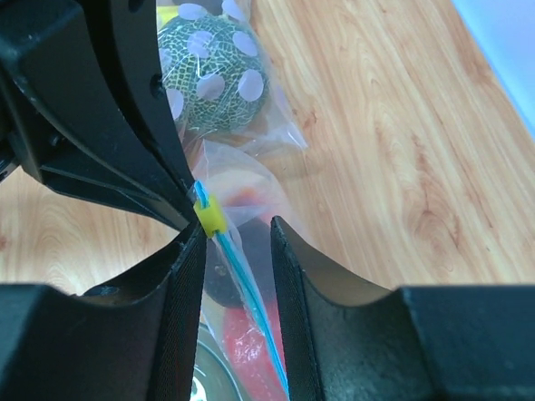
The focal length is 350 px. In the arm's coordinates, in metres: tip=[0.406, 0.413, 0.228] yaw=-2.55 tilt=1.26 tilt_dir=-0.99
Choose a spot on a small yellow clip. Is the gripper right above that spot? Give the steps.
Small yellow clip: at (211, 217)
Where the gripper would land: (233, 284)
Gap right in the picture ≈ -0.011 m
Gap up in the picture ≈ 0.000 m
Picture right, in the arm's axes = (cos(yaw), sin(yaw)) = (cos(-2.55), sin(-2.55)) = (-0.830, -0.558)
Picture up, in the arm's axes = (-sin(yaw), cos(yaw)) = (0.558, -0.830)
Move = gap right × picture right + gap up × picture up = -0.011 × (-0.830, -0.558) + 0.000 × (0.558, -0.830) = (0.009, 0.006) m
New position = tip + move = (0.406, 0.413) + (0.009, 0.006) = (0.415, 0.419) m
Distance to move = √(0.009² + 0.006²) = 0.011 m
Lined up (within 0.02 m)? 0.011 < 0.02, so yes
